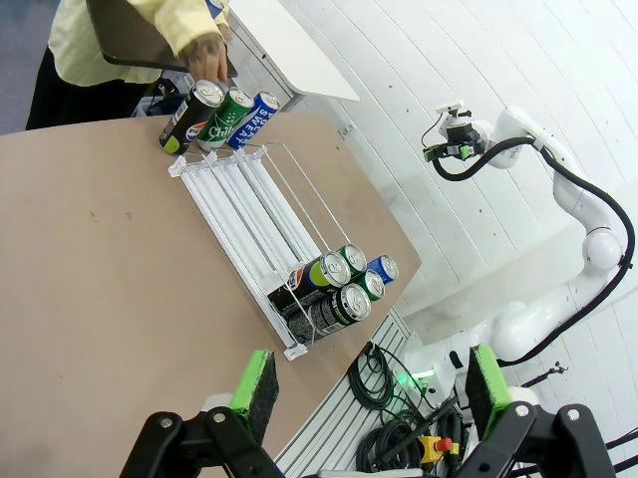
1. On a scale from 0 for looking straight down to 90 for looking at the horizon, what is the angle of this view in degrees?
About 57 degrees
